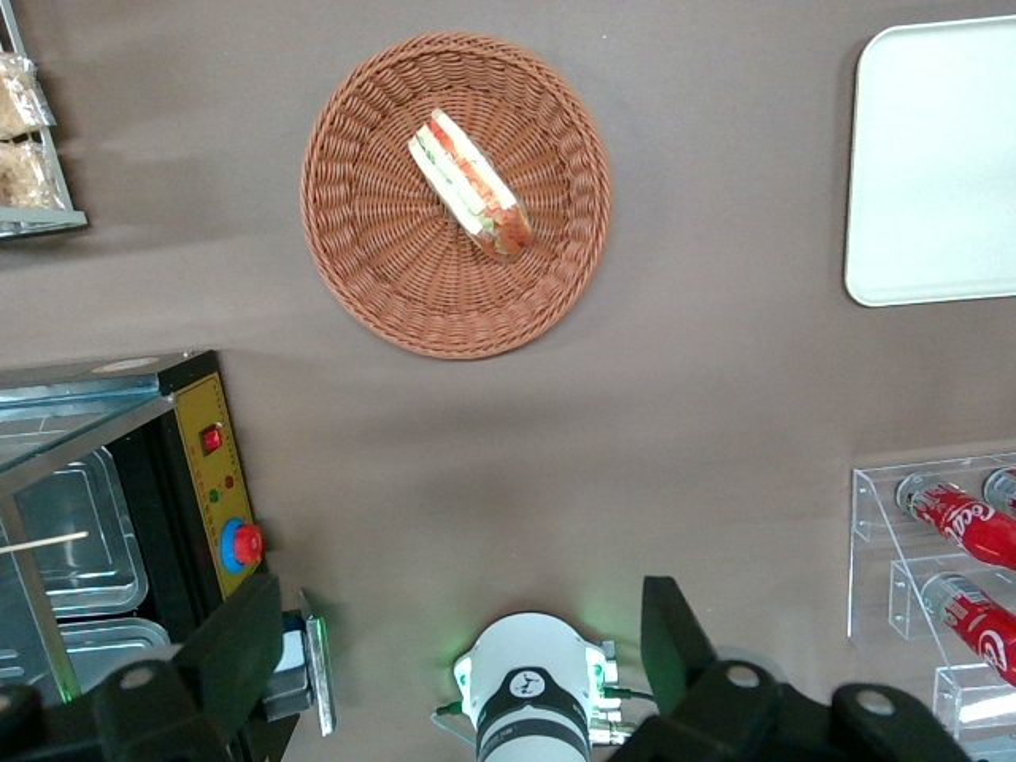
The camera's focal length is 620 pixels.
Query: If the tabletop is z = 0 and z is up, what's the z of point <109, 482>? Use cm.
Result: ~13.1cm
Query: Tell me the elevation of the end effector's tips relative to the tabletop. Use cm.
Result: ~51.4cm
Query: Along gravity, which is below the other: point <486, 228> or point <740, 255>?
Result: point <740, 255>
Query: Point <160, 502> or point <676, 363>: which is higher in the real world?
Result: point <160, 502>
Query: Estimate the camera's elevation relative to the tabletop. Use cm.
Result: ~65.8cm
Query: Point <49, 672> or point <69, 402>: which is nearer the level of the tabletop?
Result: point <69, 402>
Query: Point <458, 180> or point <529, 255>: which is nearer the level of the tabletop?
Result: point <529, 255>
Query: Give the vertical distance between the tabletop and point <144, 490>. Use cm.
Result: ~14.2cm
